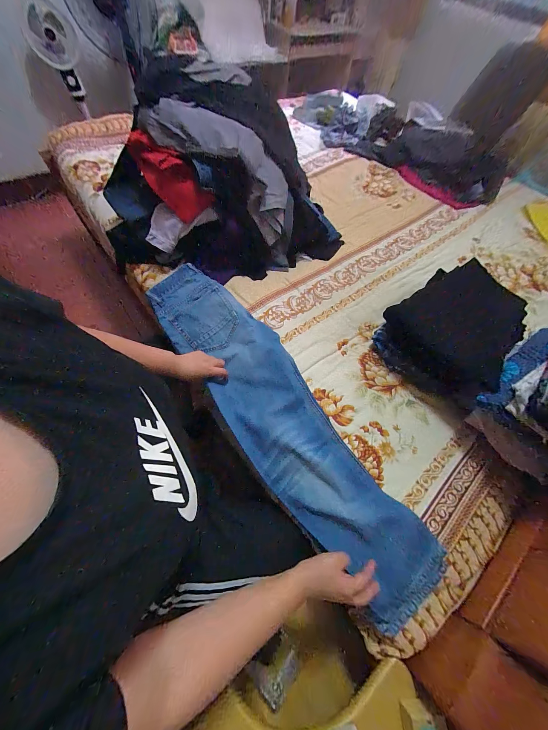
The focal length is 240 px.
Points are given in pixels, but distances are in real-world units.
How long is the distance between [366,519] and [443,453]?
0.825ft

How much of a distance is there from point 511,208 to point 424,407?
3.511ft

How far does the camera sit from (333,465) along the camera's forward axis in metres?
0.511

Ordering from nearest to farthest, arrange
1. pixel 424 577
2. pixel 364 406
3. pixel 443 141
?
pixel 424 577 < pixel 364 406 < pixel 443 141

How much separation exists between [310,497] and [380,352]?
0.422 metres

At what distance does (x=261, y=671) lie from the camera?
50.3 centimetres

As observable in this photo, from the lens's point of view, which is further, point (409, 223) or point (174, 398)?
point (409, 223)

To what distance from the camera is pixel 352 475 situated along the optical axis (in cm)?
51.0

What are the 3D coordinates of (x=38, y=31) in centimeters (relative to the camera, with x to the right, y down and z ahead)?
(-118.1, -167.2, 121.5)

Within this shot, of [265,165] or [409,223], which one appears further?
[409,223]

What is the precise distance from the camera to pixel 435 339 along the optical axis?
62.8cm

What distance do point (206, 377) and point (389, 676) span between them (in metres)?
0.655

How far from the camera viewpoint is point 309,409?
583mm

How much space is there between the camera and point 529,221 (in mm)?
1020

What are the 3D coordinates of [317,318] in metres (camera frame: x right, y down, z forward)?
(0.130, -0.139, 0.725)

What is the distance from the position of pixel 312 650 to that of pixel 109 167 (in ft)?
5.256

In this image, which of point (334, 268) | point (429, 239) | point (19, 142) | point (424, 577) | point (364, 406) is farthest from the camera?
point (19, 142)

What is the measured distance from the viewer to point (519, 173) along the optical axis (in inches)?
59.28

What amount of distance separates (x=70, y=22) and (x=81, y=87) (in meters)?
0.246

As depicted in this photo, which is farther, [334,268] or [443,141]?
[443,141]

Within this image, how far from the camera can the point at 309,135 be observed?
4.070ft

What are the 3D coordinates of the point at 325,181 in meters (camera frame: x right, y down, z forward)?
(0.227, -0.812, 1.074)

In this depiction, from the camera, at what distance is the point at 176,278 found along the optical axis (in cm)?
69.9
